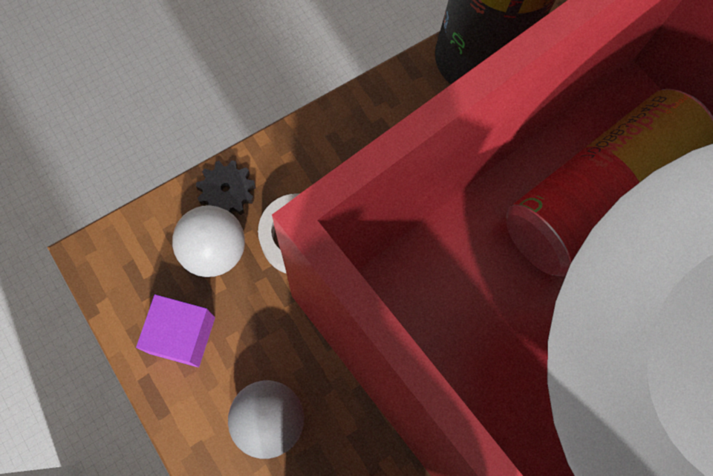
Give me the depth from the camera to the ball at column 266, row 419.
I'd estimate 37.9 cm.

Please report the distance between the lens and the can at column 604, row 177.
About 41.1 cm from the camera.

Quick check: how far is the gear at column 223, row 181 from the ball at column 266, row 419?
I get 15.7 cm.

